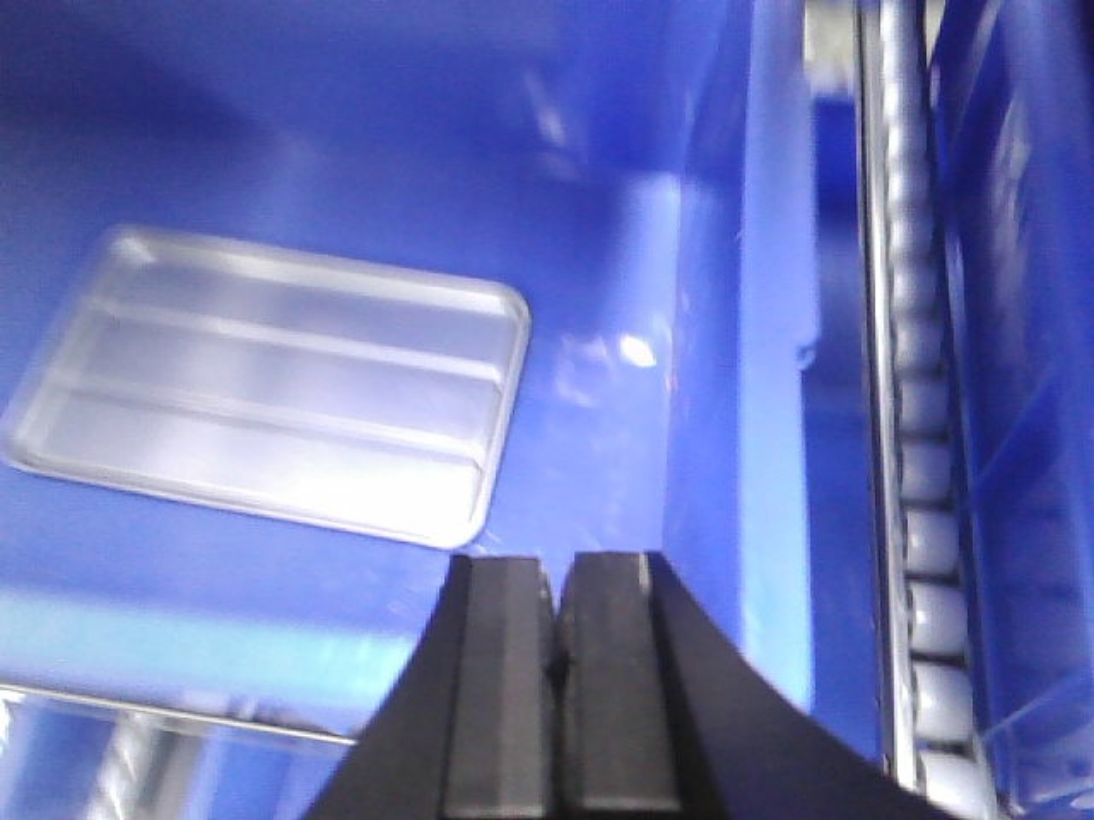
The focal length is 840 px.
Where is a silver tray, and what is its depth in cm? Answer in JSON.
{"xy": [276, 402], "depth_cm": 45.0}
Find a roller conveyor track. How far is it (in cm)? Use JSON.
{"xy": [915, 513], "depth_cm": 42.2}
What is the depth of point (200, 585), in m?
0.403
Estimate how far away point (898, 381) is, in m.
0.468
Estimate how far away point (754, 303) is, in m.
0.263
